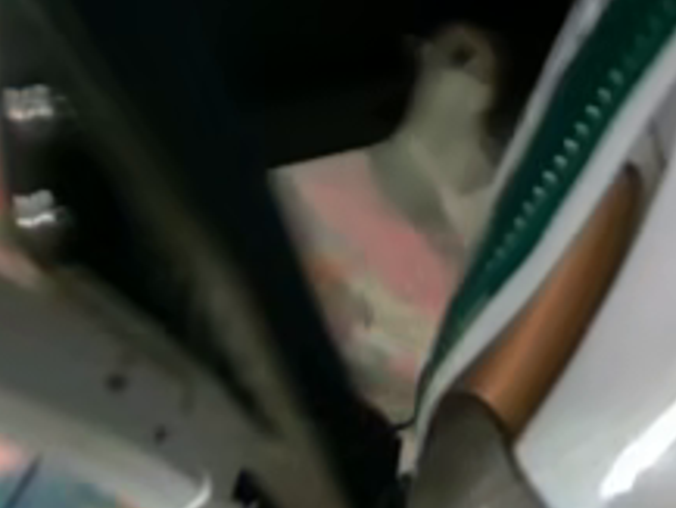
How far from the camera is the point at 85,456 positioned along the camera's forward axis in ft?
1.359

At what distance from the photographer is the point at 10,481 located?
1.400 meters

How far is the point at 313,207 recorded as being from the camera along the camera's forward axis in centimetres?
110.9

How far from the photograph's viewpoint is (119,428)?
16.22 inches

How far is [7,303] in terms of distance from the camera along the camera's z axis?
40.8 cm

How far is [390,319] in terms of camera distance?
116.2cm
